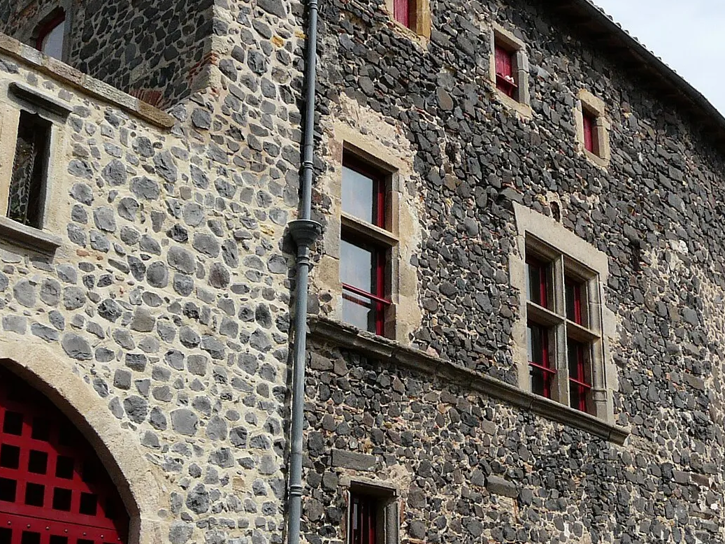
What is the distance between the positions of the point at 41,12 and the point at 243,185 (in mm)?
3852

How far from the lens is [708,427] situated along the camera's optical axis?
12.6 metres

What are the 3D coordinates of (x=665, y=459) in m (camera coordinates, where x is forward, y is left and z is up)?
(11.56, -3.28, -2.03)

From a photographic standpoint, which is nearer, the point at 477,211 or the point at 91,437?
the point at 91,437

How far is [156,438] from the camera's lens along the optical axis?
270 inches

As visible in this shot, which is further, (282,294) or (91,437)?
(282,294)

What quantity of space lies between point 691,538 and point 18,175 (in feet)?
25.8

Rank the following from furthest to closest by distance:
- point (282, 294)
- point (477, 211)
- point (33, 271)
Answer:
1. point (477, 211)
2. point (282, 294)
3. point (33, 271)

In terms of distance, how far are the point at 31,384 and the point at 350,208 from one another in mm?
3340

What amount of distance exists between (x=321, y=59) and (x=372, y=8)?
3.14 ft

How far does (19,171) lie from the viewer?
789cm

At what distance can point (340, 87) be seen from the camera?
908 centimetres

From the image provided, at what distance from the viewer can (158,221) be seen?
23.9ft

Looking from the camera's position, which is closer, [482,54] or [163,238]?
[163,238]

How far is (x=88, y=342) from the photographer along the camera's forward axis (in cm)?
669

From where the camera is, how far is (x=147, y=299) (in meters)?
7.06

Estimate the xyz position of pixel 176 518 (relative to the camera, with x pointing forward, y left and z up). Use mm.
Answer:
(6818, 1167, -1551)

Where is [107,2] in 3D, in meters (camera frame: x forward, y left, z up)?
(9.48, 2.14, 2.26)

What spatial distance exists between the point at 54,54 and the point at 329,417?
14.8 feet

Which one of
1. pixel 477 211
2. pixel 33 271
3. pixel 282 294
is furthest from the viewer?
pixel 477 211

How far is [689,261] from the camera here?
13.3 metres

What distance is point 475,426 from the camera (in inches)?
362

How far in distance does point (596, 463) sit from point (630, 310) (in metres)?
2.08
